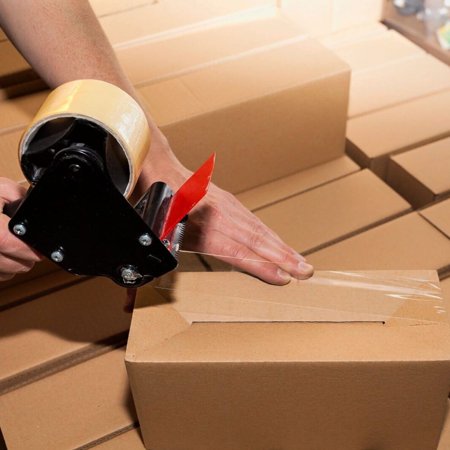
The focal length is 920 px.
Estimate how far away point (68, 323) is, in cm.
100.2
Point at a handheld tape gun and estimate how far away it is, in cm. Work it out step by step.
Pixel: (98, 188)
Opposite edges: (51, 93), (147, 282)
Span in the image = sqrt((147 - 51)^2 + (282 - 93)^2) = 212 px
Physical span ≈ 16.7 cm
Depth = focal length * physical span / span in the image = 920 * 16.7 / 212 = 72.5 cm
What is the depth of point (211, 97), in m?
1.149
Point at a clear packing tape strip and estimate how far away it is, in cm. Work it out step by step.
Pixel: (299, 294)
Opposite edges: (148, 285), (441, 300)
Span in the image = sqrt((441 - 148)^2 + (300 - 285)^2) = 293 px
Physical span ≈ 26.5 cm
Depth = focal length * physical span / span in the image = 920 * 26.5 / 293 = 83.2 cm
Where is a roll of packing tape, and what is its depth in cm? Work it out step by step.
Pixel: (96, 115)
Opposite edges: (39, 108), (148, 143)
Span in the image = sqrt((148 - 39)^2 + (143 - 108)^2) = 114 px
Physical span ≈ 8.9 cm
Depth = focal length * physical span / span in the image = 920 * 8.9 / 114 = 71.8 cm
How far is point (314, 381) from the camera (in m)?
0.777
